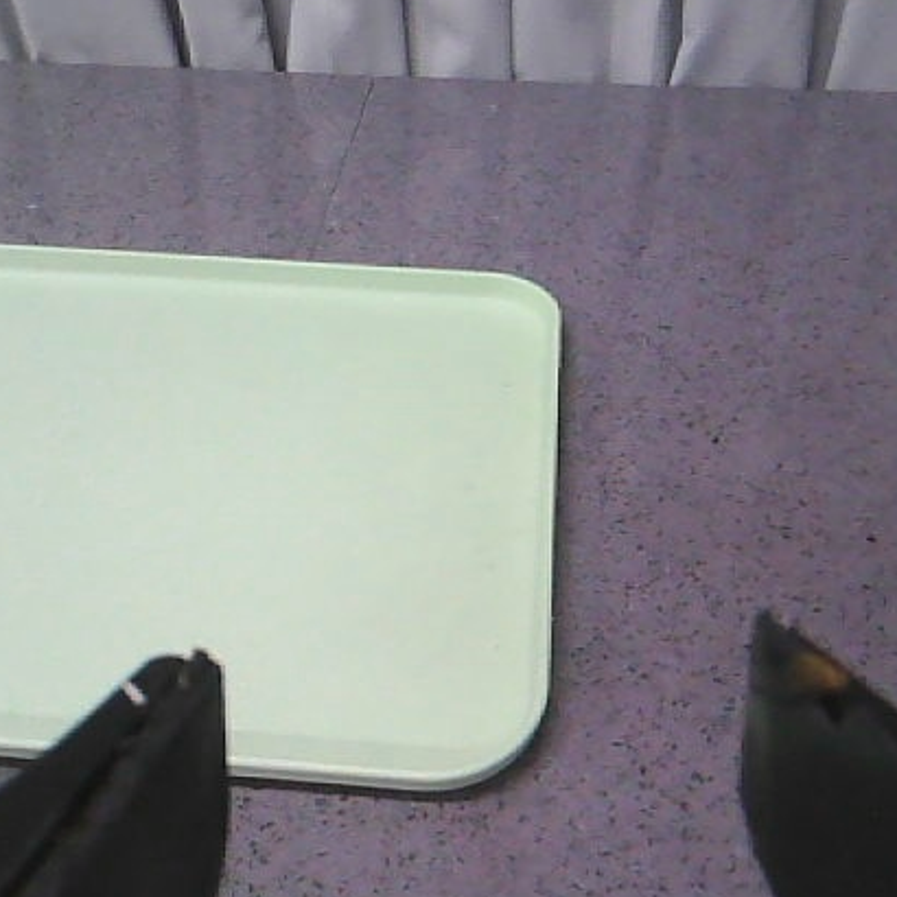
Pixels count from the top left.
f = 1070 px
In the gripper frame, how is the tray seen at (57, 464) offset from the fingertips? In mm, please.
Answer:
Move the gripper 154 millimeters left, 83 millimeters down and 274 millimeters forward.
